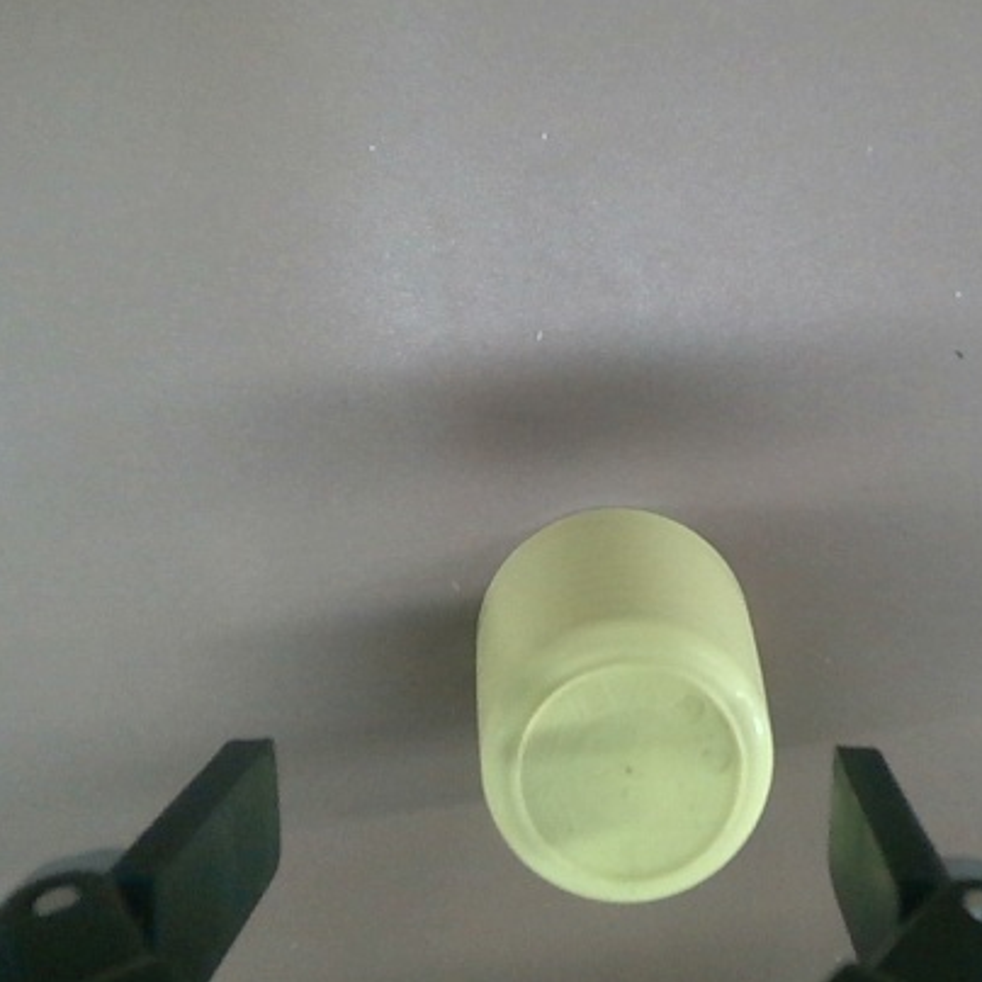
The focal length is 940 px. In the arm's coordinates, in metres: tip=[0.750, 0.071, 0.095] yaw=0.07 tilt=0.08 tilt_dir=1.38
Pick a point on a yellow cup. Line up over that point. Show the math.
Yellow cup: at (623, 691)
Going straight down, the gripper lands at: (566, 740)
Error right in the picture ~ 0.011 m
Error up in the picture ~ 0.009 m
Picture right, in the arm's axes = (cos(yaw), sin(yaw)) = (cos(0.07), sin(0.07)) = (0.998, 0.070)
Picture up, in the arm's axes = (-sin(yaw), cos(yaw)) = (-0.070, 0.998)
Move = error right * picture right + error up * picture up = 0.011 * (0.998, 0.070) + 0.009 * (-0.070, 0.998) = (0.010, 0.010) m
Target = tip + move = (0.750, 0.071) + (0.010, 0.010) = (0.760, 0.081) m
Length of the move = sqrt(0.010**2 + 0.010**2) = 0.014 m
Already lined up (within 0.02 m)? 0.014 < 0.02, so yes
